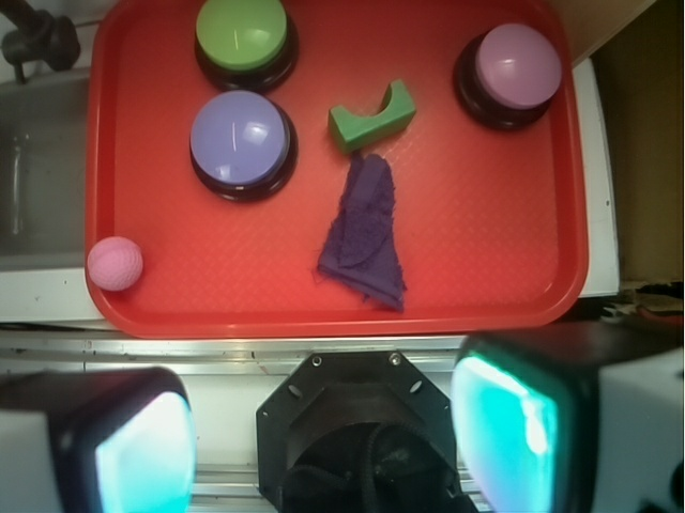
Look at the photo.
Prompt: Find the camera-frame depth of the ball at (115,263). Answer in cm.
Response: 25.2 cm

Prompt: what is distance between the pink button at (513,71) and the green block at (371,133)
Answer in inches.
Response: 4.9 in

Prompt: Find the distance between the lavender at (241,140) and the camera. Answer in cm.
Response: 25.7 cm

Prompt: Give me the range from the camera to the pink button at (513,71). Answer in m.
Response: 0.269 m

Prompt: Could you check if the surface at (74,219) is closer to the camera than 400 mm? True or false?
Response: true

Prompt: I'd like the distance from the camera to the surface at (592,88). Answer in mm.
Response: 299 mm

